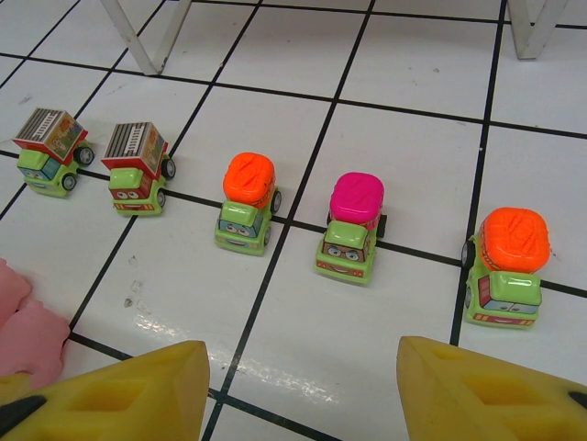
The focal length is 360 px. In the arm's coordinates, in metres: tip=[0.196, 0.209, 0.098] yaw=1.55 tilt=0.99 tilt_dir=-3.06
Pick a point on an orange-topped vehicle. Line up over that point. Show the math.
Orange-topped vehicle: pixel (502, 256)
Where the gripper would land: (329, 391)
Error right in the picture: about 0.080 m
Error up in the picture: about 0.049 m
Picture right, in the arm's axes = (cos(yaw), sin(yaw)) = (cos(1.55), sin(1.55)) = (0.021, 1.000)
Picture up, in the arm's axes = (-sin(yaw), cos(yaw)) = (-1.000, 0.021)
Move = error right * picture right + error up * picture up = 0.080 * (0.021, 1.000) + 0.049 * (-1.000, 0.021) = (-0.047, 0.081) m
New position = tip + move = (0.196, 0.209) + (-0.047, 0.081) = (0.149, 0.290) m
Distance to move = sqrt((-0.047)^2 + 0.081^2) = 0.094 m
Lined up to begin with (within 0.02 m)? 0.094 >= 0.02, so no
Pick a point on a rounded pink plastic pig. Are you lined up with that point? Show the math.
Rounded pink plastic pig: pixel (33, 334)
Where the gripper would land: (329, 391)
Error right in the picture: about -0.146 m
Error up in the picture: about 0.026 m
Picture right, in the arm's axes = (cos(yaw), sin(yaw)) = (cos(1.55), sin(1.55)) = (0.021, 1.000)
Picture up, in the arm's axes = (-sin(yaw), cos(yaw)) = (-1.000, 0.021)
Move = error right * picture right + error up * picture up = -0.146 * (0.021, 1.000) + 0.026 * (-1.000, 0.021) = (-0.029, -0.145) m
New position = tip + move = (0.196, 0.209) + (-0.029, -0.145) = (0.167, 0.064) m
Distance to move = sqrt((-0.029)^2 + (-0.145)^2) = 0.148 m
Lined up (within 0.02 m)? 0.148 >= 0.02, so no
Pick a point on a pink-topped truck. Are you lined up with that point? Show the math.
Pink-topped truck: pixel (345, 254)
Where the gripper would land: (329, 391)
Error right in the picture: about 0.013 m
Error up in the picture: about 0.059 m
Picture right, in the arm's axes = (cos(yaw), sin(yaw)) = (cos(1.55), sin(1.55)) = (0.021, 1.000)
Picture up, in the arm's axes = (-sin(yaw), cos(yaw)) = (-1.000, 0.021)
Move = error right * picture right + error up * picture up = 0.013 * (0.021, 1.000) + 0.059 * (-1.000, 0.021) = (-0.059, 0.014) m
New position = tip + move = (0.196, 0.209) + (-0.059, 0.014) = (0.137, 0.223) m
Distance to move = sqrt((-0.059)^2 + 0.014^2) = 0.061 m
Lined up (within 0.02 m)? 0.061 >= 0.02, so no
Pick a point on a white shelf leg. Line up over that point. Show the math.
White shelf leg: pixel (151, 68)
Where the gripper would land: (329, 391)
Error right in the picture: about -0.128 m
Error up in the picture: about 0.237 m
Picture right, in the arm's axes = (cos(yaw), sin(yaw)) = (cos(1.55), sin(1.55)) = (0.021, 1.000)
Picture up, in the arm's axes = (-sin(yaw), cos(yaw)) = (-1.000, 0.021)
Move = error right * picture right + error up * picture up = -0.128 * (0.021, 1.000) + 0.237 * (-1.000, 0.021) = (-0.240, -0.123) m
New position = tip + move = (0.196, 0.209) + (-0.240, -0.123) = (-0.044, 0.086) m
Distance to move = sqrt((-0.240)^2 + (-0.123)^2) = 0.270 m
Lined up to begin with (within 0.02 m)? 0.270 >= 0.02, so no
